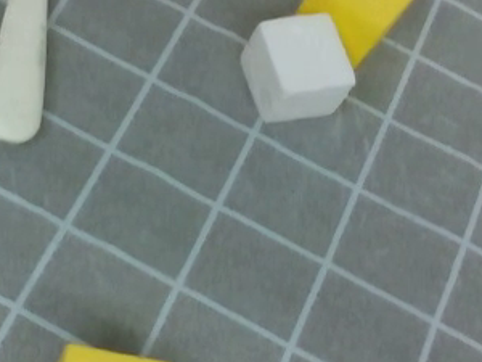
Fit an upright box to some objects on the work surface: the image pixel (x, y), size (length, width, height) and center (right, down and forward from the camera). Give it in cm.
- white cube: [294, 66]; [3.8, 3.5, 3.0]; [2.0, -4.4, 41.8] cm

